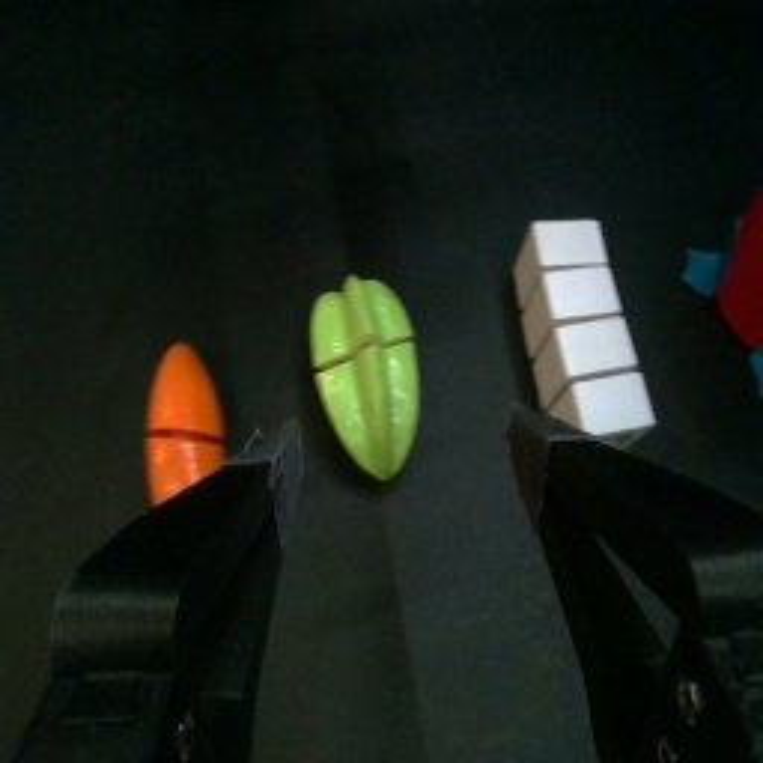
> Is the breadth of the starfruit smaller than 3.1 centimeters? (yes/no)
no
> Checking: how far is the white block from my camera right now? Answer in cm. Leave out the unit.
22.8
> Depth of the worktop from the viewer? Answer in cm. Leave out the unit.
31.5
